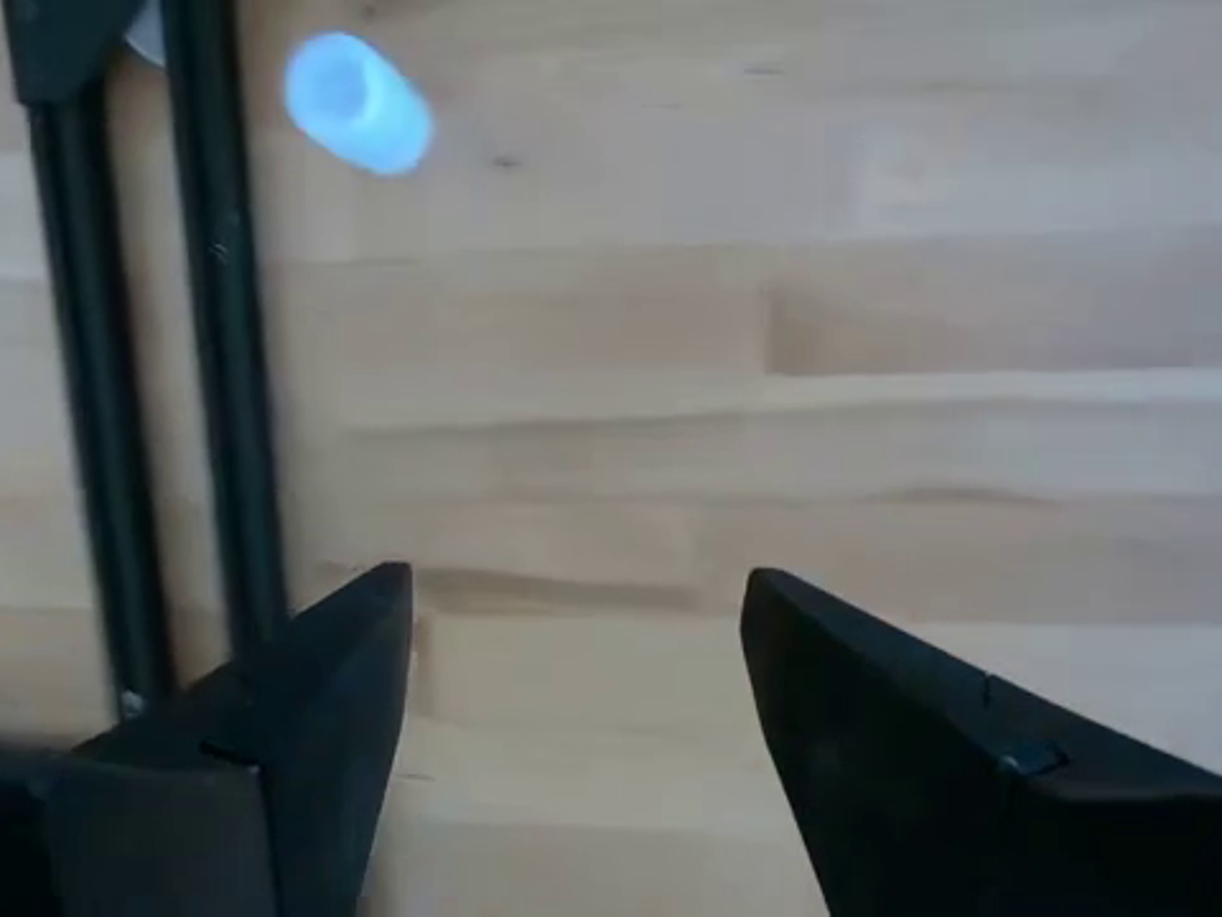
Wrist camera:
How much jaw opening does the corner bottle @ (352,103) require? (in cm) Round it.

4 centimeters

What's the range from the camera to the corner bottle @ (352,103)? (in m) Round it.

0.25 meters

